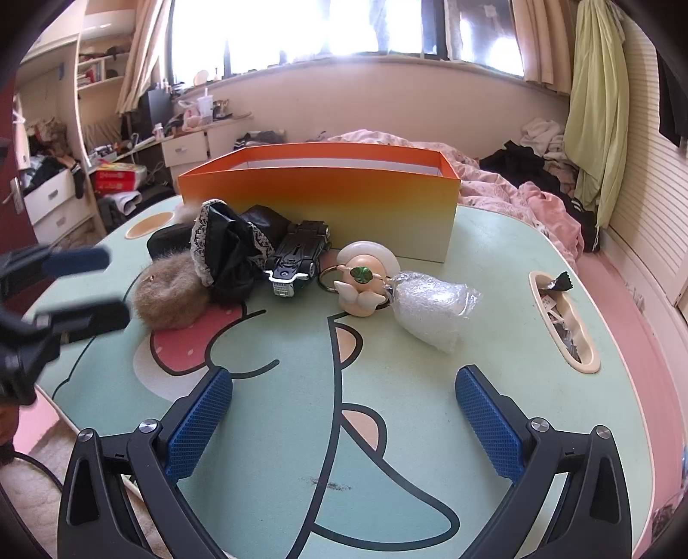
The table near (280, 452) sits 9.1 cm from the camera.
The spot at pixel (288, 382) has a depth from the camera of 11.8 cm.
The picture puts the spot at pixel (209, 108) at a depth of 99.7 cm.
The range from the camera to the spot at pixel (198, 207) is 18.9 cm.
